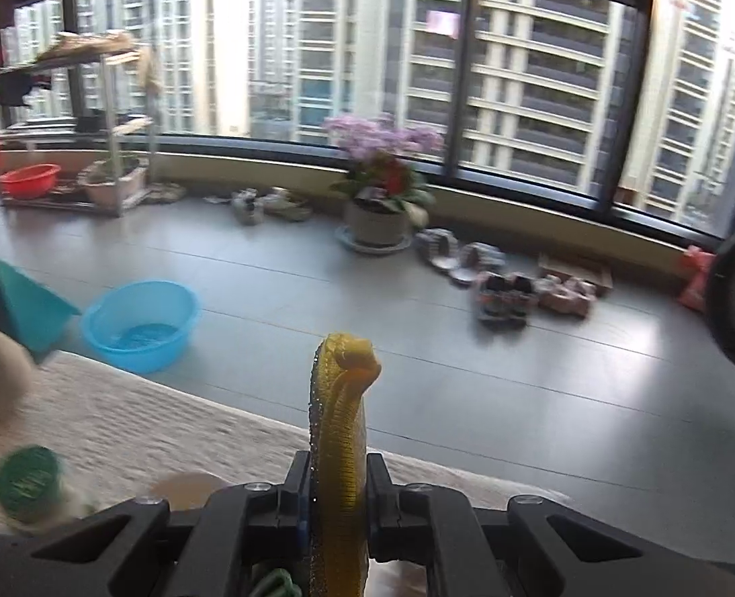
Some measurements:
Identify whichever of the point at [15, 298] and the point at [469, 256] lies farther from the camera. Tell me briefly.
the point at [469, 256]

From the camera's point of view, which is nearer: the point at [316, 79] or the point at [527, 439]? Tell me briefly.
It's the point at [527, 439].

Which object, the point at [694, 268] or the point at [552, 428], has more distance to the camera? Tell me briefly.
the point at [694, 268]

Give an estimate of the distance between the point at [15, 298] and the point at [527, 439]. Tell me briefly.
It's about 1.43 metres.

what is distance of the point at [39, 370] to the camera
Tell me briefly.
It's roughly 0.52 metres from the lens.

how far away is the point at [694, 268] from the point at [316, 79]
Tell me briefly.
I get 1.88 metres.

